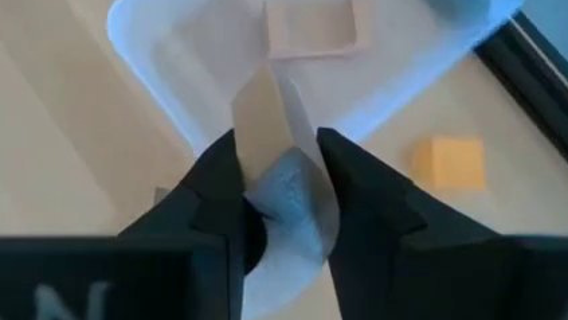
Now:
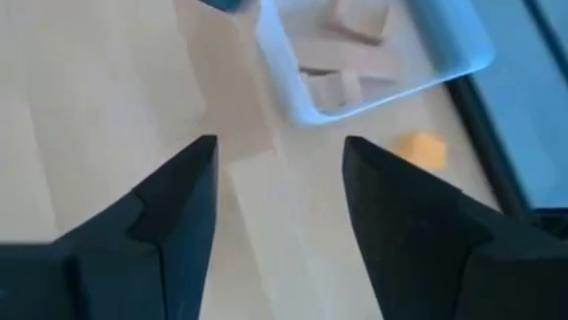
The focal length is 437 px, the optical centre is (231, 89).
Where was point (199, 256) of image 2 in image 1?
on the gripper
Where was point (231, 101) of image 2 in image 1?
[144, 192]
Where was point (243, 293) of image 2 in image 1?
out of view
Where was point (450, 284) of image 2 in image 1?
on the gripper
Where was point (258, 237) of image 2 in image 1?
out of view
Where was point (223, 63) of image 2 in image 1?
[115, 140]
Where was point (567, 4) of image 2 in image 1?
out of view
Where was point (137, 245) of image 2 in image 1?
on the gripper
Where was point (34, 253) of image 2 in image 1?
on the gripper
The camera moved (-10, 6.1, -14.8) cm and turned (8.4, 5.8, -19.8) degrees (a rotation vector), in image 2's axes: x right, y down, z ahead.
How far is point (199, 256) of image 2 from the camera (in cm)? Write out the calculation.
Same point in image 1: it moves with the camera, so can't triangulate
Estimated depth ≈ 9.1 cm
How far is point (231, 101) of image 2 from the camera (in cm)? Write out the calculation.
Same point in image 1: (144, 192)
Lens distortion: small
Corrected for the turn = (144, 192) rotated by (-8.4, -5.8, 19.8) degrees = (49, 219)
Disparity in x = 49 - 231 = -182 px
Pixels from centre = 49 - 231 = -182 px
Depth = (focal length · move right - pixels from centre · move ahead) / disparity = (437 · (-10) - (-182) · (-14.8)) / (-182) = (-4370 - 2693.6) / (-182) = -7063.6 / (-182) = 38.8 cm
